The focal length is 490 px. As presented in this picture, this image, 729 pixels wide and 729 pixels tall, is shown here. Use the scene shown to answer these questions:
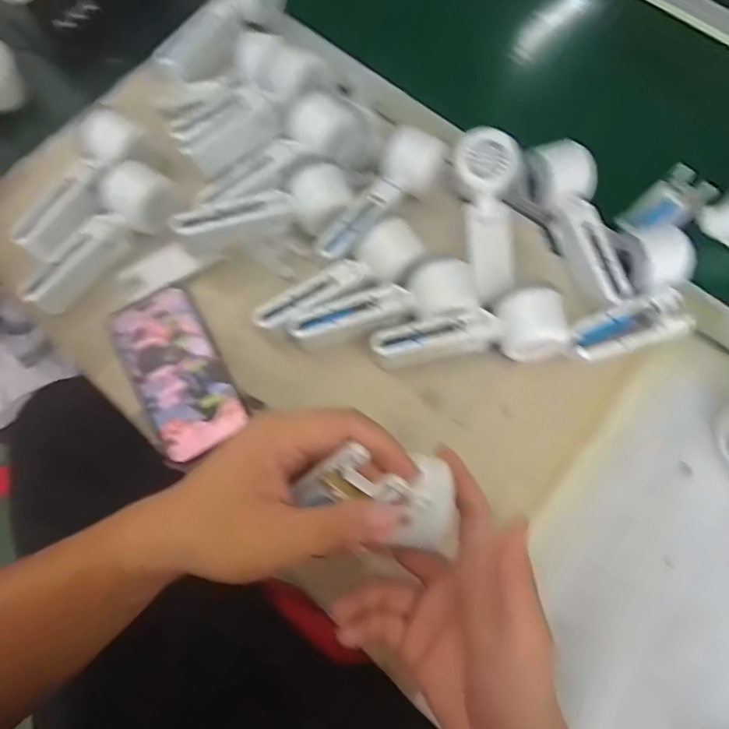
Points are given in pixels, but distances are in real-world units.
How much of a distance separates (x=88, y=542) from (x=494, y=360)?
1.111 feet

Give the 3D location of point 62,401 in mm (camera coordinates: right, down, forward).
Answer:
(-329, 40, 531)

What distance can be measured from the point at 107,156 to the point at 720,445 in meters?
0.613

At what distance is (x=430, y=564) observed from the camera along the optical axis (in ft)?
1.090

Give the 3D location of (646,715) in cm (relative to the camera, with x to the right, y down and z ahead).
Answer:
(20.5, 25.5, 35.4)

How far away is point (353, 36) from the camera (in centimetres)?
211.2

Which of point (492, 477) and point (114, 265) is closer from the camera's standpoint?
point (492, 477)

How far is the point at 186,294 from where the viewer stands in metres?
0.465

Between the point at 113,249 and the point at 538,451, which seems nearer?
the point at 538,451

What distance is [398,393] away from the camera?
0.440 metres

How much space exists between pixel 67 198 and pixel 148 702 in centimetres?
44.9

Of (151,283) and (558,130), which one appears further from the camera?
(558,130)

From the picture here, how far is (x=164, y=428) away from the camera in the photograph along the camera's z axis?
42.9 cm

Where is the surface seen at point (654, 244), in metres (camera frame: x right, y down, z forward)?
(0.256, -0.106, 0.430)

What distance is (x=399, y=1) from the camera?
2101 mm

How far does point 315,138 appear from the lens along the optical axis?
45.6 cm

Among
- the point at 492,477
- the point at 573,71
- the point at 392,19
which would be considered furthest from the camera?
the point at 392,19

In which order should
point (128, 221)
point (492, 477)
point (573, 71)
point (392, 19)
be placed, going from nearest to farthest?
point (492, 477)
point (128, 221)
point (573, 71)
point (392, 19)

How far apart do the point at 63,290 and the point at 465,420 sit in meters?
0.392

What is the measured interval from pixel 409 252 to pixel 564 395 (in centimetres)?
18.9

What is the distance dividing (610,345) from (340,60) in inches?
16.76

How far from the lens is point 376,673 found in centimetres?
39.5

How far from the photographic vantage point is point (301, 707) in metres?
0.389
